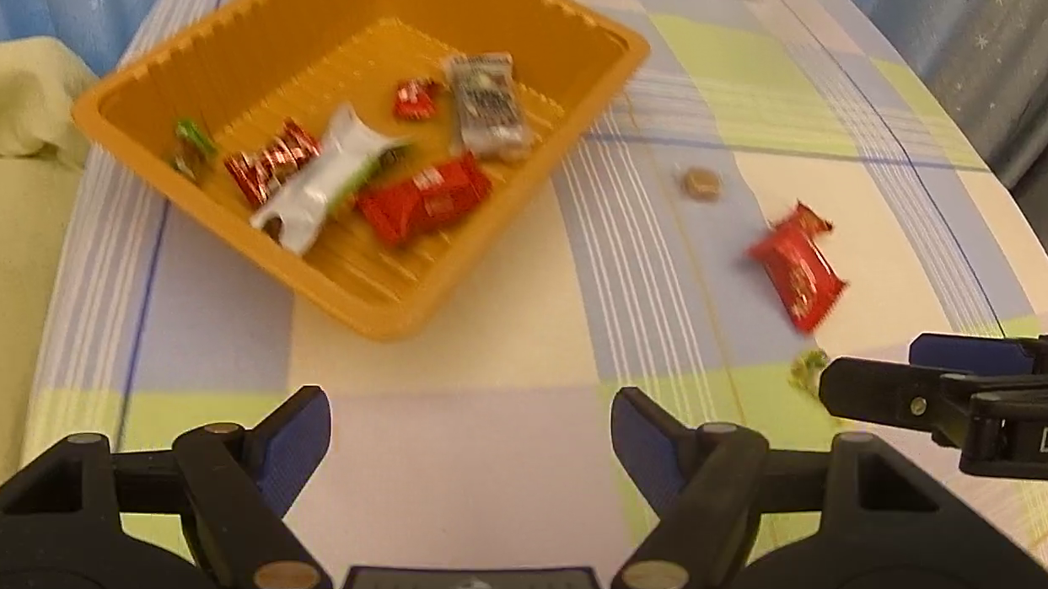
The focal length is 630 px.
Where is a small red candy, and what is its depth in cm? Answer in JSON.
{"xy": [429, 200], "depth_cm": 31.2}
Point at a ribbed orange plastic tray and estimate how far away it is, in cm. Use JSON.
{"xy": [373, 13], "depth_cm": 42.7}
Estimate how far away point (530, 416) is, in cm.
27.7
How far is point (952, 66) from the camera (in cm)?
104.8
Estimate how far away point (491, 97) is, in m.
0.373
